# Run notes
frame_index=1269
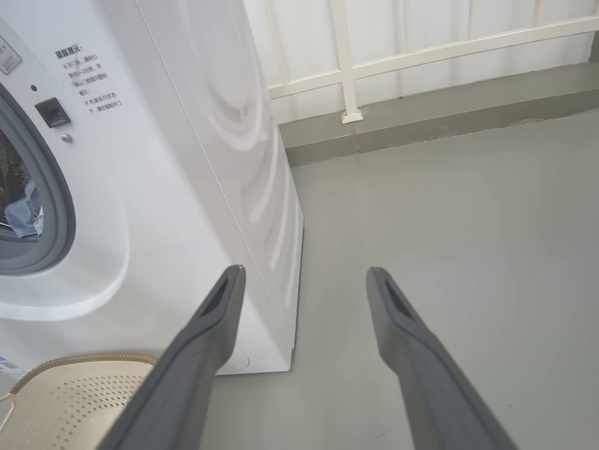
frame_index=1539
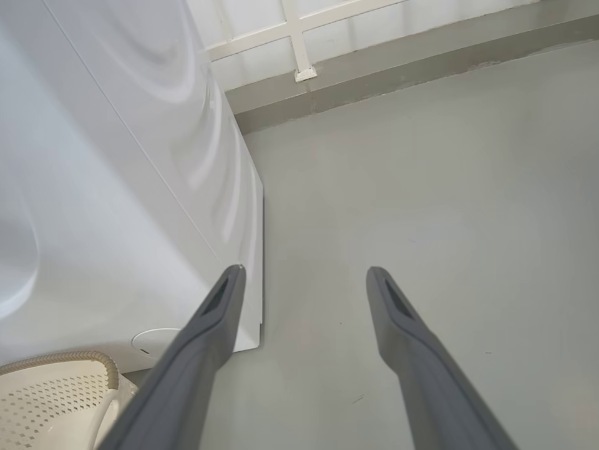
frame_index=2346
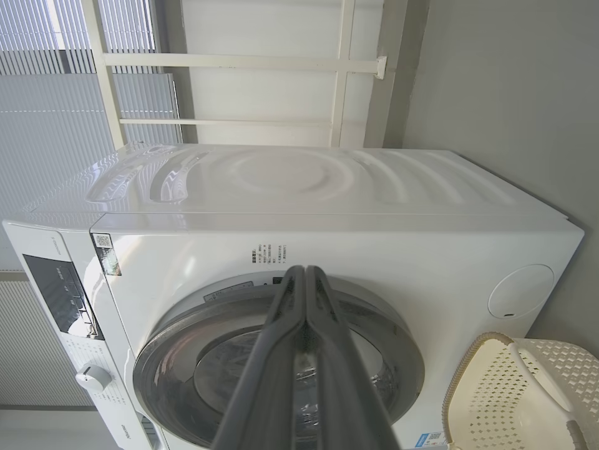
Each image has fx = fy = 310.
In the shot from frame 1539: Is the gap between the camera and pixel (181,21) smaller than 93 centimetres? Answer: yes
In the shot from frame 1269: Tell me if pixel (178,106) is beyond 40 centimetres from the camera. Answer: no
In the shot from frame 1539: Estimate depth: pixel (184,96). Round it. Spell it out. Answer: thirty-eight centimetres
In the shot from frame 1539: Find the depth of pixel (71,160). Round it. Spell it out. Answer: twenty-two centimetres
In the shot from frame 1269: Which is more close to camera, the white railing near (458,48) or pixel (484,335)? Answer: pixel (484,335)
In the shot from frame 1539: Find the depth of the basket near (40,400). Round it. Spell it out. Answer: forty-three centimetres
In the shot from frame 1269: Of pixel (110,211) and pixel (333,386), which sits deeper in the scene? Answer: pixel (333,386)
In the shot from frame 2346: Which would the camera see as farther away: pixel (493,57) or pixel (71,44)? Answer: pixel (71,44)
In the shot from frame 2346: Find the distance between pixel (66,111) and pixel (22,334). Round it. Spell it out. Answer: one hundred twenty-six centimetres
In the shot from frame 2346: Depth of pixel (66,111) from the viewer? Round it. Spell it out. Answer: one hundred six centimetres
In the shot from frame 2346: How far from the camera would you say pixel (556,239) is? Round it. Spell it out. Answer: forty-two centimetres
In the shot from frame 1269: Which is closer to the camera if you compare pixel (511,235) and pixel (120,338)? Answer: pixel (120,338)
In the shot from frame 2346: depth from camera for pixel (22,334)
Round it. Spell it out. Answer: one hundred fifty-four centimetres
